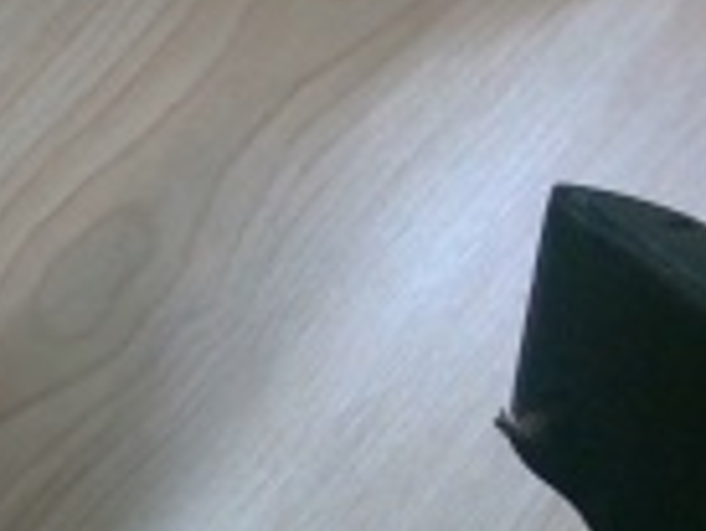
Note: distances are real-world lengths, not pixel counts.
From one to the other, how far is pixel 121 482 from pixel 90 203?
43mm

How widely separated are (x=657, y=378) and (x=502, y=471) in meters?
0.101

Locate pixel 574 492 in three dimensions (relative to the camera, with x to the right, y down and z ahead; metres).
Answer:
(0.018, 0.019, 0.103)

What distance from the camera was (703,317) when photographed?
88 millimetres

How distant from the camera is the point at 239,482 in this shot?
0.173 m

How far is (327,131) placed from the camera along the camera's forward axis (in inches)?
7.43

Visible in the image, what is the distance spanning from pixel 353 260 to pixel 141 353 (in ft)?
0.126

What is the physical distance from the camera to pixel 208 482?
0.171 meters

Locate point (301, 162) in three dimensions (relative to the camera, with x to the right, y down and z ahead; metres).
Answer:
(-0.009, -0.017, 0.186)

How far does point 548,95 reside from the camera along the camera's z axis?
0.206m

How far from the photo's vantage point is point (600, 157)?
20.8cm

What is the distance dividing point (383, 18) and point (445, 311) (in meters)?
0.051

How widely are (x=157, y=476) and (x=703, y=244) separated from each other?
97mm

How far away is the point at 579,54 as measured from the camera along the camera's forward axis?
210 millimetres

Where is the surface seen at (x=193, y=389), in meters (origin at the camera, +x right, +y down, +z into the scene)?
(-0.025, 0.019, 0.173)

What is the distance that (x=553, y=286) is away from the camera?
105 mm

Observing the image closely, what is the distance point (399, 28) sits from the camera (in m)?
0.197
